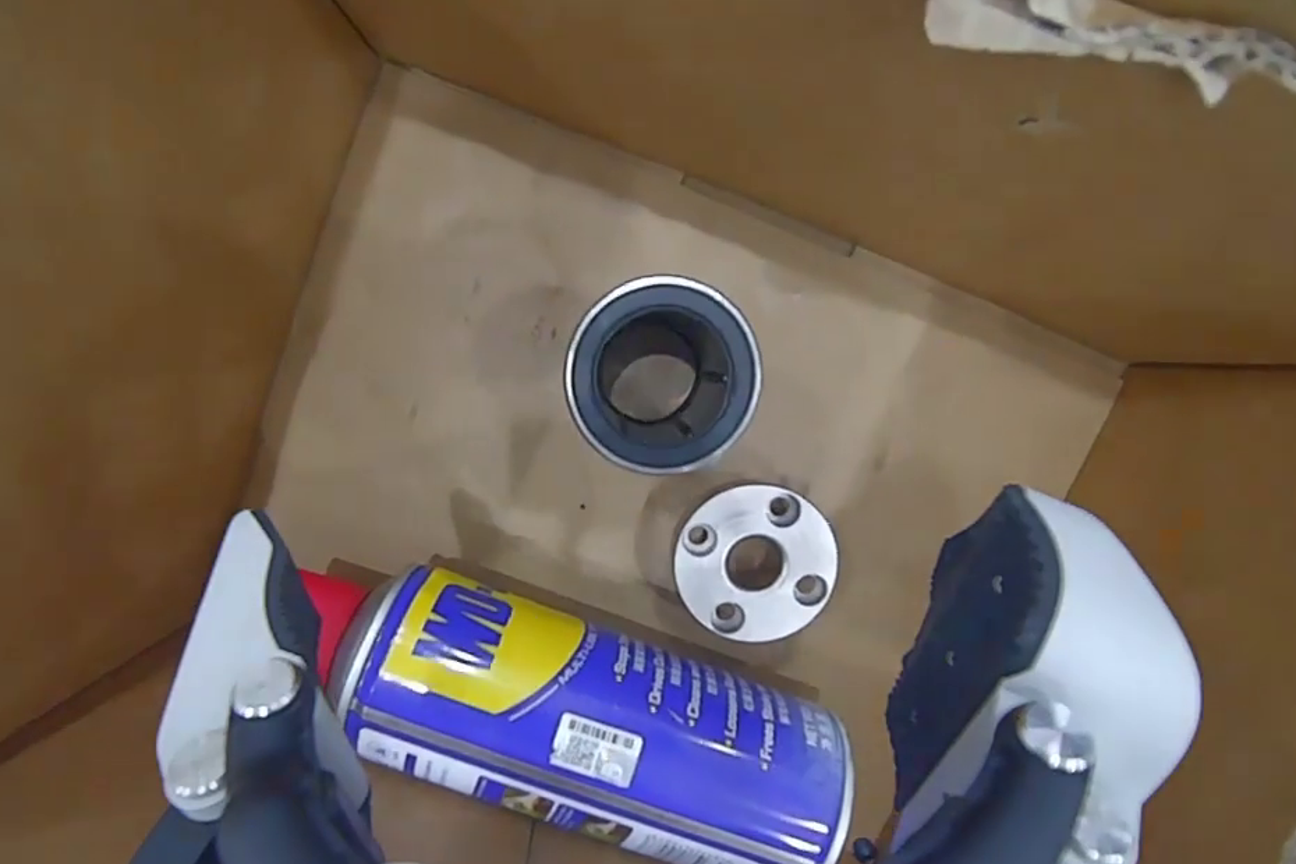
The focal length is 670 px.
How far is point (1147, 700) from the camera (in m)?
0.072
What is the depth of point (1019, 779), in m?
0.067
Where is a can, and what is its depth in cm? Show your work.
Pixel: (475, 689)
Endpoints: (341, 642), (849, 816)
Apparent size = √((849 − 341)² + (816 − 642)²) = 537 px
True size ≈ 16.4 cm
Depth = focal length × true size ÷ apparent size = 670 × 16.4 ÷ 537 = 20.5 cm
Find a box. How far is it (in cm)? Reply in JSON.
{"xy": [259, 121], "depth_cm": 17.4}
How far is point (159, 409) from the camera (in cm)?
18.2
